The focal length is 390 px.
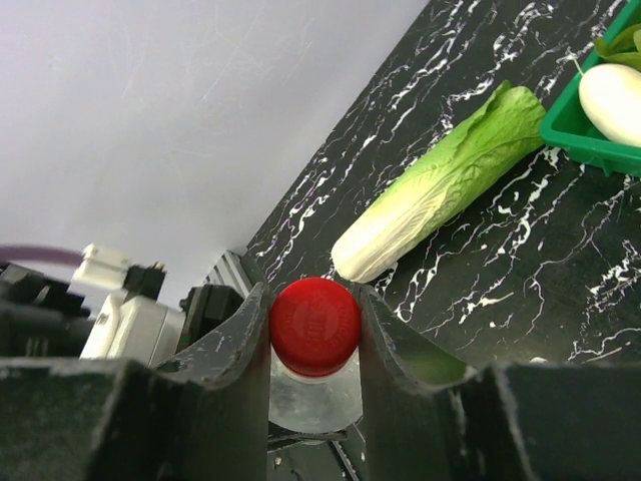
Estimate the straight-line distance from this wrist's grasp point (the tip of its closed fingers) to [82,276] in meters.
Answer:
0.10

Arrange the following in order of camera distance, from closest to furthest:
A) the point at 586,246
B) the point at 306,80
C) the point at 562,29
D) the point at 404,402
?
the point at 404,402 < the point at 586,246 < the point at 562,29 < the point at 306,80

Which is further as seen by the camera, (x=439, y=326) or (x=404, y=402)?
(x=439, y=326)

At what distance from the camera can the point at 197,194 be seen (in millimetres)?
743

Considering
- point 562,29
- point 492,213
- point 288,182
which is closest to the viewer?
point 492,213

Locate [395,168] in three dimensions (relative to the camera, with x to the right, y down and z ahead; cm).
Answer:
(10.7, -11.4, 59.2)

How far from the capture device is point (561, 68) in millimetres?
469

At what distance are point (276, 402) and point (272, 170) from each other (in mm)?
640

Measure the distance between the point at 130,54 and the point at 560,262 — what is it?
0.64m

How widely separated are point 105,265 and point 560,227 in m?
0.41

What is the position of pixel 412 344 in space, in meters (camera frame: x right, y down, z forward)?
(0.020, 0.023, 0.089)

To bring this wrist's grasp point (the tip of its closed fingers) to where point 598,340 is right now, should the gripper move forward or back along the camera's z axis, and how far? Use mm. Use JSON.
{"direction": "forward", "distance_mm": 189}

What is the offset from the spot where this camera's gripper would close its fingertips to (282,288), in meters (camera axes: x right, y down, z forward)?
(-0.068, 0.053, 0.511)

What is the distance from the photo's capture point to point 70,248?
69.5 centimetres

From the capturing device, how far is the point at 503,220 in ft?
1.45

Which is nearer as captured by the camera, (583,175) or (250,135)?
(583,175)

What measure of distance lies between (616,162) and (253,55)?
0.55 metres

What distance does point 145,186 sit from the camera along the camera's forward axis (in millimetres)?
696

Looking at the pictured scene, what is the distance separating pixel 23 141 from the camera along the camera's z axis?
0.59 m

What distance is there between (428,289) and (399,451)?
1.355ft

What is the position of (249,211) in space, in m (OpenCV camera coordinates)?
(-0.153, -0.067, 0.807)

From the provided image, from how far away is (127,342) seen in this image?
0.507 ft

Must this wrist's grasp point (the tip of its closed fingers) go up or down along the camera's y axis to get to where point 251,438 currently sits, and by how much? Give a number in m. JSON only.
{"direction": "down", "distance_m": 0.027}

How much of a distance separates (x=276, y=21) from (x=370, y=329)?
2.225ft

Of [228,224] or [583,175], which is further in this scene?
[228,224]

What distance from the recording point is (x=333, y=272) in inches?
23.36

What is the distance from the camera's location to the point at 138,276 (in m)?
0.17
